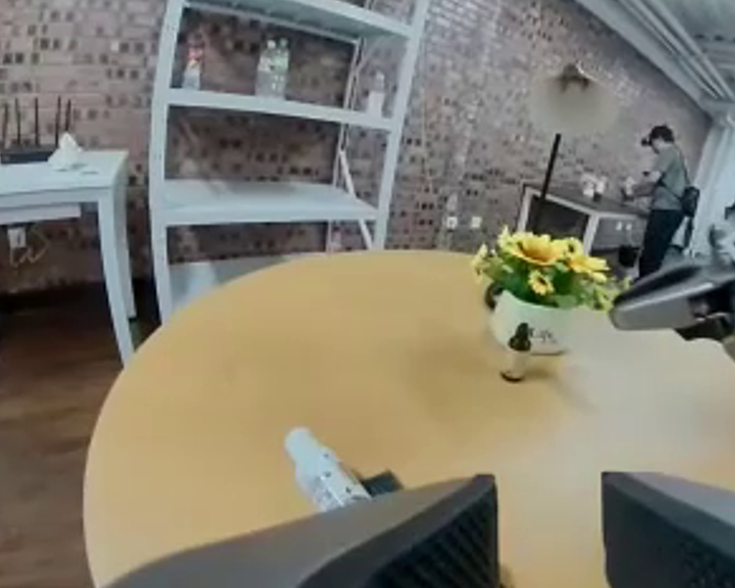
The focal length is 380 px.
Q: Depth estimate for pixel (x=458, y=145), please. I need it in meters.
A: Approximately 2.618m.
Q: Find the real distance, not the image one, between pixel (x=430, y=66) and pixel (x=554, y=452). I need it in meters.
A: Approximately 2.548m.
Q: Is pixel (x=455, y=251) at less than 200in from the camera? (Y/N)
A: Y
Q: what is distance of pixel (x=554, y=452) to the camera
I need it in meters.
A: Roughly 0.354m.
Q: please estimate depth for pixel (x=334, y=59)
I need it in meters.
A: Somewhere near 2.067m.
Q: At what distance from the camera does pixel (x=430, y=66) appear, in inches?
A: Looks like 90.1in.
